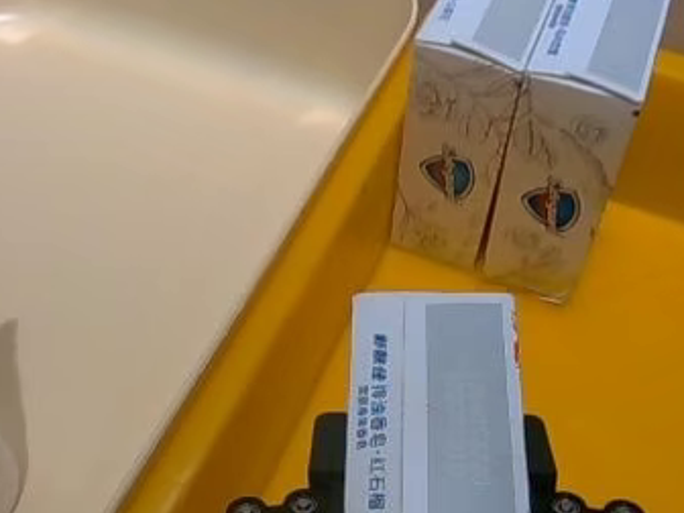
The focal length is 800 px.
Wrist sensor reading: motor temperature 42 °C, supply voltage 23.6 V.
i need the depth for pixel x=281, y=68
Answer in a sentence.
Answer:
The z-distance from the camera to pixel x=281, y=68 is 37.4cm.
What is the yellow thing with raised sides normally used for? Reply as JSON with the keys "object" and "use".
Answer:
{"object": "yellow bin", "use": "holding and carrying items"}
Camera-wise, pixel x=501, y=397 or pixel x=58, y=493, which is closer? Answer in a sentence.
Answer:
Of pixel x=58, y=493 and pixel x=501, y=397, the one nearer the lens is pixel x=501, y=397.
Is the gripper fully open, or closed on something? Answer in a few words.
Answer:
Closed on a carton
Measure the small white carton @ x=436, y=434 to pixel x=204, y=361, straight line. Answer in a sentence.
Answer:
The Euclidean distance from the small white carton @ x=436, y=434 to pixel x=204, y=361 measures 7.1cm.
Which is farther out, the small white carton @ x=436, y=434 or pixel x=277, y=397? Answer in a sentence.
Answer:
Comparing how far the small white carton @ x=436, y=434 and pixel x=277, y=397 are from the camera, the farther is pixel x=277, y=397.
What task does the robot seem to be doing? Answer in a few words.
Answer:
Moving small cartons between containers
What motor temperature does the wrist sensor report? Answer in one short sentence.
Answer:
The motor temperature is 42 °C.
